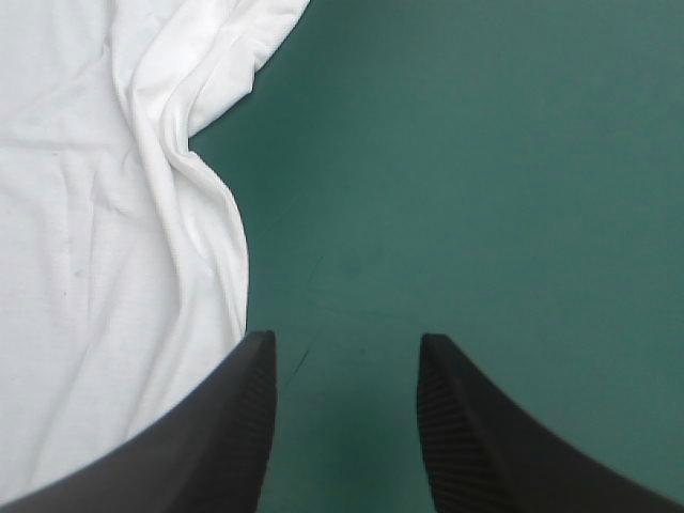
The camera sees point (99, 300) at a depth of 36 cm.
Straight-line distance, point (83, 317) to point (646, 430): 36 cm.
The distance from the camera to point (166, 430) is 8 cm.
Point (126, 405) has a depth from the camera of 33 cm.
